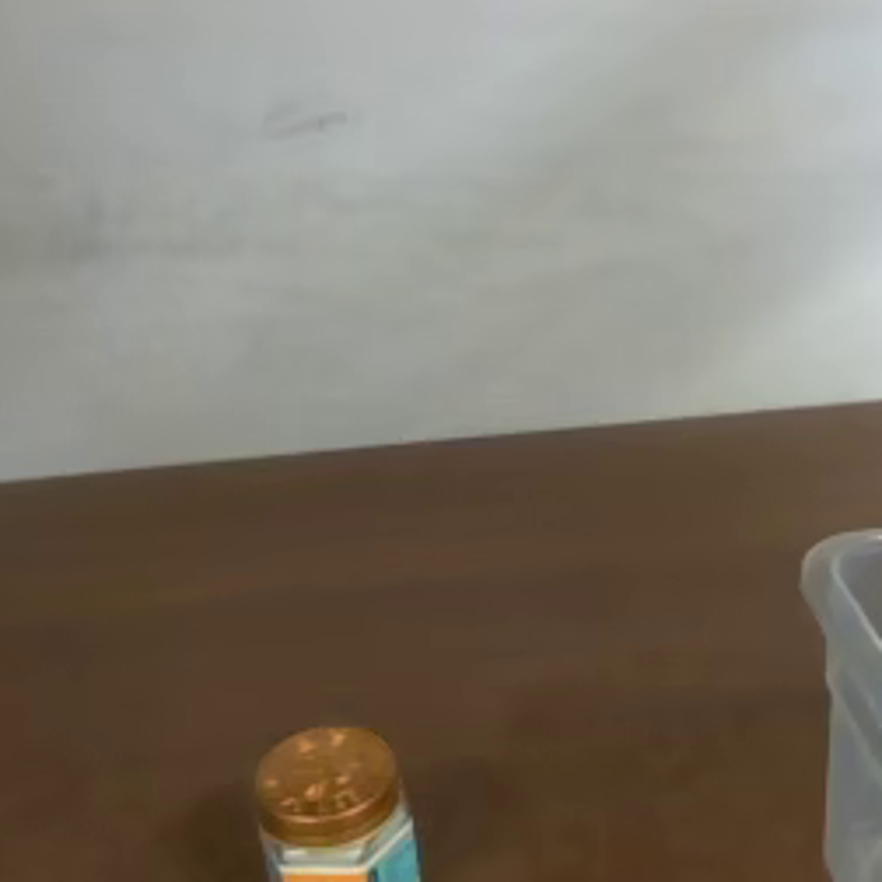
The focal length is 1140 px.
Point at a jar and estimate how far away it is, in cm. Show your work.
Position in the image: (327, 782)
Edges: (268, 851), (412, 822)
Size in the image = sqrt((412 - 268)^2 + (851 - 822)^2) = 147 px
Actual size: about 3.8 cm
Depth = focal length * actual size / size in the image = 1140 * 3.8 / 147 = 29.5 cm
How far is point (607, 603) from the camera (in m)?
0.465
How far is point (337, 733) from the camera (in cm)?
31.3
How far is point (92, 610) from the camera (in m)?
0.489
